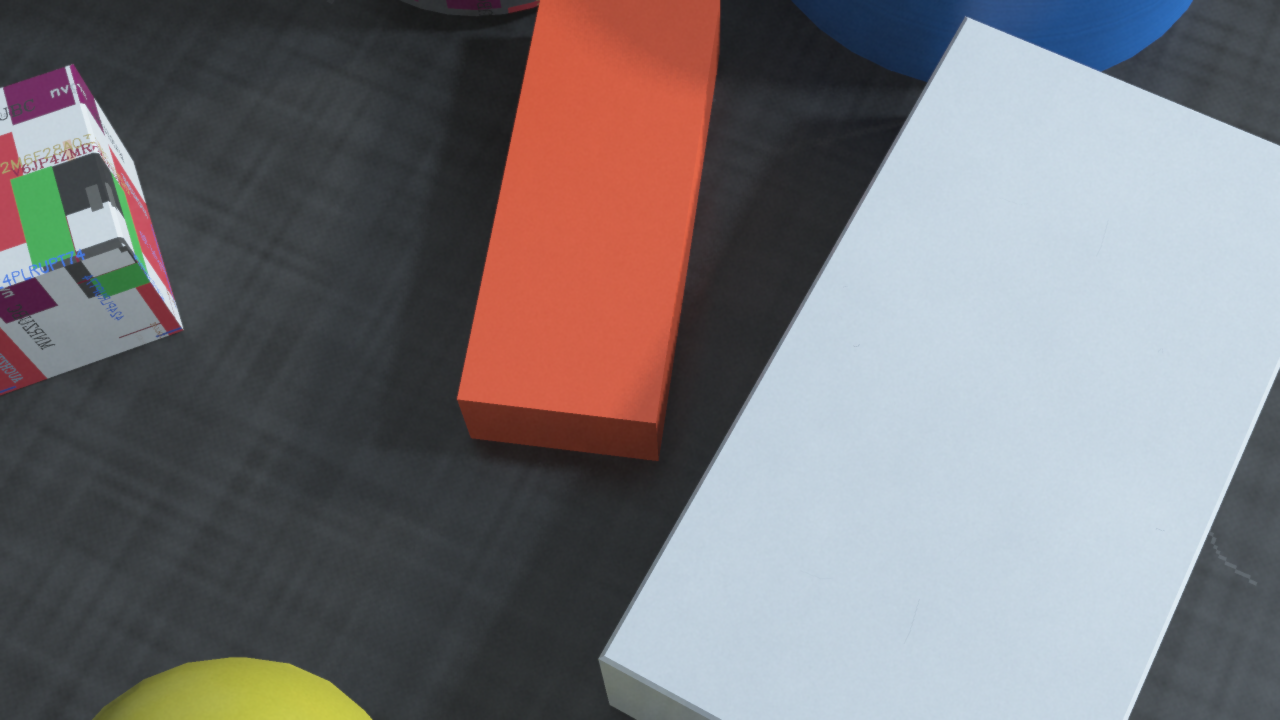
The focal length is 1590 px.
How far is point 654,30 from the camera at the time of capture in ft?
1.143

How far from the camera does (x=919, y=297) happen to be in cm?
30.0

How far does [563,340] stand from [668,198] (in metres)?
0.039

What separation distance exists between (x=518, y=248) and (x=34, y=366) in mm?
105

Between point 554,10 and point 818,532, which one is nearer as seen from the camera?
point 818,532

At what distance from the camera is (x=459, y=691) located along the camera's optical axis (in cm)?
31.0

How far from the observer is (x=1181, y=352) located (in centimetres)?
29.4

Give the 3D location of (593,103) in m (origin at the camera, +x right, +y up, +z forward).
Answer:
(-0.010, 0.055, 0.341)

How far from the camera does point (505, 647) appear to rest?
31.3cm

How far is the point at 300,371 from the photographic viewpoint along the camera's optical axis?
340 millimetres

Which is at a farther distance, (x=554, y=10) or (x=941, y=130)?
(x=554, y=10)

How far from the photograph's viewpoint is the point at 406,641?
1.032 feet

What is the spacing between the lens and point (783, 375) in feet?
0.966

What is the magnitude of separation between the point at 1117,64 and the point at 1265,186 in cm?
6.8

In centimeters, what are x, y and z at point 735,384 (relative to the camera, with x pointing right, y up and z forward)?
(2.0, -0.5, 33.5)

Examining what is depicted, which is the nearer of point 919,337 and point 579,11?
point 919,337

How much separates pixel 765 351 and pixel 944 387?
0.055m
